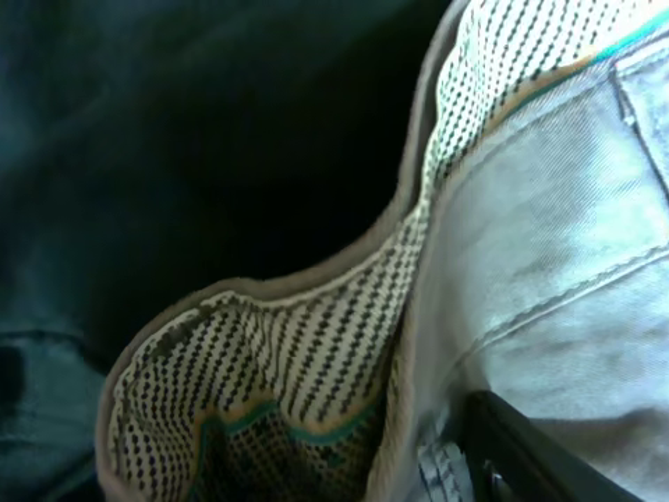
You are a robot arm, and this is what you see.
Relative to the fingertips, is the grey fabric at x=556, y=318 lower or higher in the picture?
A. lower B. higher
B
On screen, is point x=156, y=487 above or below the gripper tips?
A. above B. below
B
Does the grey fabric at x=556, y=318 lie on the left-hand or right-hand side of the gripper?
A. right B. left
A
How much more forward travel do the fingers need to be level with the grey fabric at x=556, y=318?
0.5in
